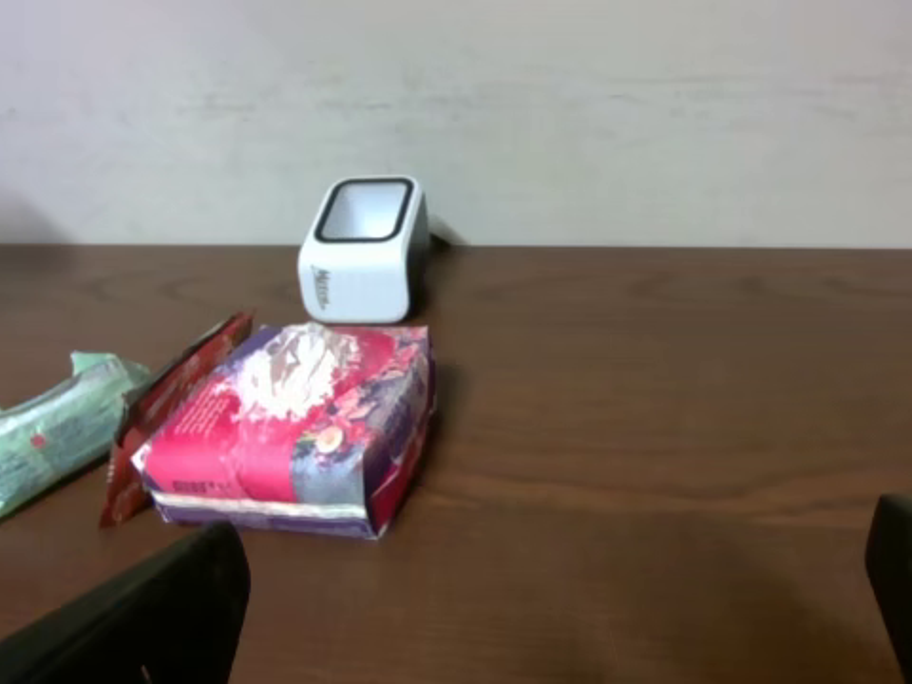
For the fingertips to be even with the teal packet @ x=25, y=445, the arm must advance 20.3 cm.
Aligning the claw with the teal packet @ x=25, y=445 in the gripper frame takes 28.1 cm to the left and 11.8 cm down.
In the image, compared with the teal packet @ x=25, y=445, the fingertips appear lower.
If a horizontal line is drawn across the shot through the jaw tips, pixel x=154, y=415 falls above it.
